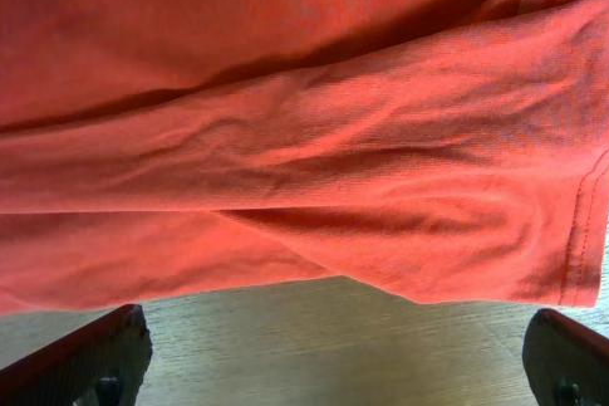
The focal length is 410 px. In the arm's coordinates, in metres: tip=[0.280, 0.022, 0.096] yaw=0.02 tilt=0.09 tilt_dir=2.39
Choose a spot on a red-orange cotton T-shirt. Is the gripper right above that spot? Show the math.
Red-orange cotton T-shirt: pixel (235, 121)
Where the gripper would land: (352, 173)
Error right in the image ≈ -0.056 m
Error up in the image ≈ 0.023 m
Image right, in the arm's axes = (cos(yaw), sin(yaw)) = (cos(0.02), sin(0.02)) = (1.000, 0.020)
Image up, in the arm's axes = (-sin(yaw), cos(yaw)) = (-0.020, 1.000)
Move = error right × image right + error up × image up = -0.056 × (1.000, 0.020) + 0.023 × (-0.020, 1.000) = (-0.056, 0.022) m
Goal = tip + move = (0.280, 0.022) + (-0.056, 0.022) = (0.224, 0.044) m
Distance to move = √((-0.056)² + 0.022²) = 0.060 m
Lined up (within 0.02 m)? 0.060 ≥ 0.02, so no
